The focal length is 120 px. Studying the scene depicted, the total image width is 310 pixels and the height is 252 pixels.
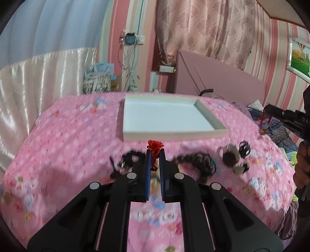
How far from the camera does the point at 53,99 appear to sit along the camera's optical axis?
0.41m

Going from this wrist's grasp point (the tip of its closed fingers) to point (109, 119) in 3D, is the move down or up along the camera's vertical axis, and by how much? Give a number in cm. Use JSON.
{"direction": "up", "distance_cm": 4.9}

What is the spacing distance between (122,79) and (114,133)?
3.124 ft

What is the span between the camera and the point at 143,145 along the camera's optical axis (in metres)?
0.29

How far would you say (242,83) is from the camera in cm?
132.4

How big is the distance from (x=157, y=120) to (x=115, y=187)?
334 mm

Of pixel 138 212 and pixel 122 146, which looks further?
pixel 122 146

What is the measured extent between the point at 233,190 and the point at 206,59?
1.30 m

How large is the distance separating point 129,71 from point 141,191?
46.55 inches

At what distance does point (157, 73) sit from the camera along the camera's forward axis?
1.15 metres

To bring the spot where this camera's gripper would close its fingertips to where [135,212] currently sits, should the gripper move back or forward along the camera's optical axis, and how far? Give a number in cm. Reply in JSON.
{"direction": "forward", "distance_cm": 2.3}

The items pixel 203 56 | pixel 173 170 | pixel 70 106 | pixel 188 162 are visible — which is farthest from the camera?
pixel 203 56

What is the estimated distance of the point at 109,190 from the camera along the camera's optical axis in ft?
0.22

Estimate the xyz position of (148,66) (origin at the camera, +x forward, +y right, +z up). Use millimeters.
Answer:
(1096, -64, 569)

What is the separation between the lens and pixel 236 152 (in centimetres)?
25.9

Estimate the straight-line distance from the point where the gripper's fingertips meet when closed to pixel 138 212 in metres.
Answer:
0.12

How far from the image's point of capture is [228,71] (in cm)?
120.8

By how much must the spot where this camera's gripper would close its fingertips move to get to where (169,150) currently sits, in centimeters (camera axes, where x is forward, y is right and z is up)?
(16.0, 3.6, -3.2)

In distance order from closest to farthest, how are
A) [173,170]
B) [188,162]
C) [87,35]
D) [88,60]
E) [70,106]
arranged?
[173,170]
[188,162]
[70,106]
[87,35]
[88,60]

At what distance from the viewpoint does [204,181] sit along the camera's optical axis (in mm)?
207

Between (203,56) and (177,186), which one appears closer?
(177,186)

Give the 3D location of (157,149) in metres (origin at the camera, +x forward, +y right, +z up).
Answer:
(0.116, 0.002, -0.026)

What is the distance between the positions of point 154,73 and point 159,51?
246 mm

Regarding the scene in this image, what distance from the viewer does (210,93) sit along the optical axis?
47.67 inches

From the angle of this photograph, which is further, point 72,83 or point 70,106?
point 72,83

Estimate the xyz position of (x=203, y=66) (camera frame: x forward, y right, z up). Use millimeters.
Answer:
(1116, 528, 617)

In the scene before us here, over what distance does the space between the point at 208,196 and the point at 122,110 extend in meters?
0.40
